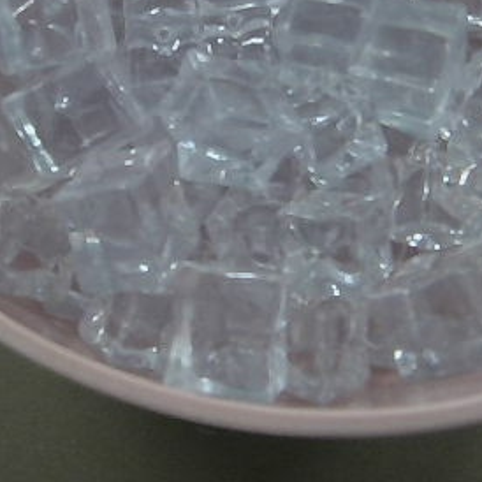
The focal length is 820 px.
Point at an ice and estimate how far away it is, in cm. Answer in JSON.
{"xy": [227, 326], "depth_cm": 16.0}
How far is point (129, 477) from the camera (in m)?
0.205
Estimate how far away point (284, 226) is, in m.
0.178
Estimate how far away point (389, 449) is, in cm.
20.6
